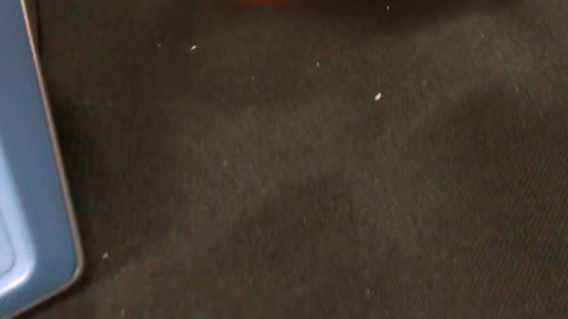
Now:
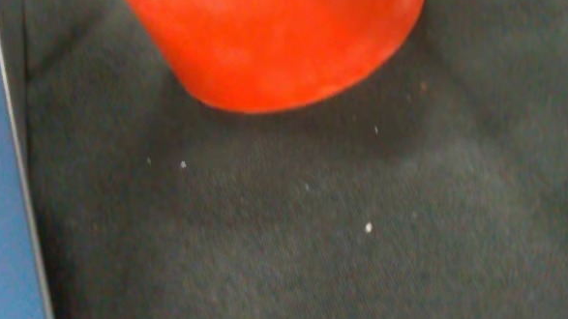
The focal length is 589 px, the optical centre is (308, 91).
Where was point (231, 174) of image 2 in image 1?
[242, 54]
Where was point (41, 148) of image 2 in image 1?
[53, 38]
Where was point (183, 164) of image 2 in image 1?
[194, 48]
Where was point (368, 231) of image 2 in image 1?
[377, 100]
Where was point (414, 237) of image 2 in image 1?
[423, 101]
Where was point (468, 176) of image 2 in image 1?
[480, 45]
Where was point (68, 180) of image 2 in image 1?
[80, 65]
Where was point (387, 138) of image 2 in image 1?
[398, 15]
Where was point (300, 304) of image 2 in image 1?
[309, 164]
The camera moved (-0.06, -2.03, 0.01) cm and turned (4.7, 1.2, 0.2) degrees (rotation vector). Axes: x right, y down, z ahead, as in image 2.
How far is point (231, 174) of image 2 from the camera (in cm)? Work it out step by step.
Same point in image 1: (242, 54)
Lens distortion: small
With the camera's turn undone = (242, 54) rotated by (-4.7, -1.2, -0.2) degrees = (230, 103)
Disparity in y = 103 - 174 = -71 px
Pixels from centre = 103 - 91 = 12 px
Depth = (focal length × move down - pixels from centre × move ahead) / disparity = (589 × (-2.03) - 12 × 0.01) / (-71) = (-1195.67 - 0.12) / (-71) = -1195.79 / (-71) = 16.8 cm
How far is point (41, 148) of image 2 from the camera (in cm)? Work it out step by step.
Same point in image 1: (53, 38)
Lens distortion: small
With the camera's turn undone = (53, 38) rotated by (-4.7, -1.2, -0.2) degrees = (39, 87)
Disparity in y = 87 - 148 = -61 px
Pixels from centre = 87 - 91 = -4 px
Depth = (focal length × move down - pixels from centre × move ahead) / disparity = (589 × (-2.03) - (-4) × 0.01) / (-61) = (-1195.67 - (-0.04)) / (-61) = -1195.63 / (-61) = 19.6 cm
